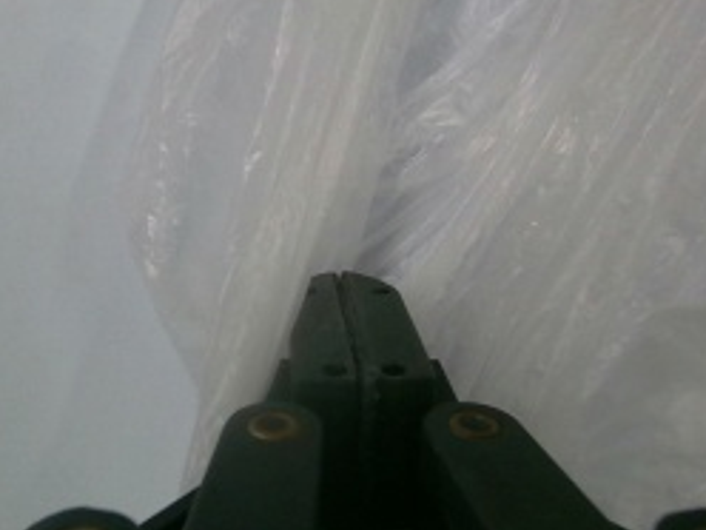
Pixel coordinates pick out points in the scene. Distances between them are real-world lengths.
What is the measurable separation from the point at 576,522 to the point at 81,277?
118 millimetres

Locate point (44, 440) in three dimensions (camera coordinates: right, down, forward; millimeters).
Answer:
(-69, 39, 130)

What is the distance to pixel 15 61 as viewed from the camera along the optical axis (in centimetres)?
13.8

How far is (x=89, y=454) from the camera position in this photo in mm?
131

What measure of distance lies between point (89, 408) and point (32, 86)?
77 mm

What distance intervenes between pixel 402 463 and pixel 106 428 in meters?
0.082

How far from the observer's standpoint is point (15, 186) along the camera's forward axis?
0.136m

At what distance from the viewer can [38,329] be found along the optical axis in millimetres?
133

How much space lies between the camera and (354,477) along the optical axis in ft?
0.265

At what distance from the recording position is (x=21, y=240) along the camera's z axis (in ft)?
0.444

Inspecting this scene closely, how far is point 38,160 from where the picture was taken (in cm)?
13.8

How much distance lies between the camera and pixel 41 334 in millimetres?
133

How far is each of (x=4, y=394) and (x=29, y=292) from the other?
24 mm

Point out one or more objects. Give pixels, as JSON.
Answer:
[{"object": "crinkled film", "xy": [562, 160]}]

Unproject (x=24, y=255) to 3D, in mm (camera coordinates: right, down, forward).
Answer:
(-76, -2, 135)
